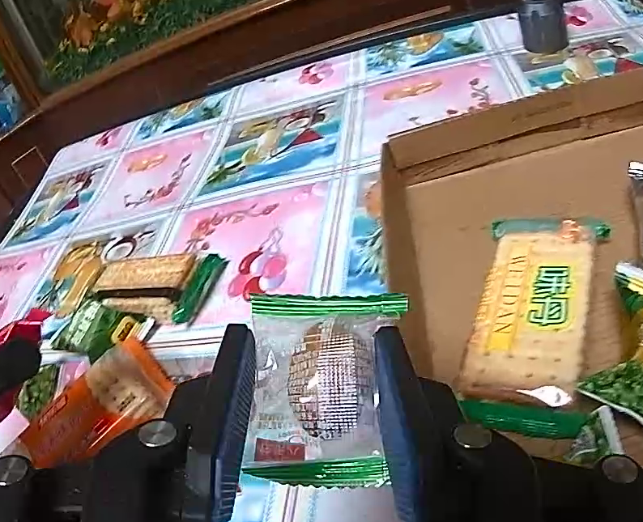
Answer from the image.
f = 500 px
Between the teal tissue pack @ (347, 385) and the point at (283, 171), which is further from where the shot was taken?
I can't answer that: there isn't a teal tissue pack in the photo.
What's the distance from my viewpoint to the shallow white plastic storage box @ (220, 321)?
I don't see the shallow white plastic storage box anywhere in the frame.
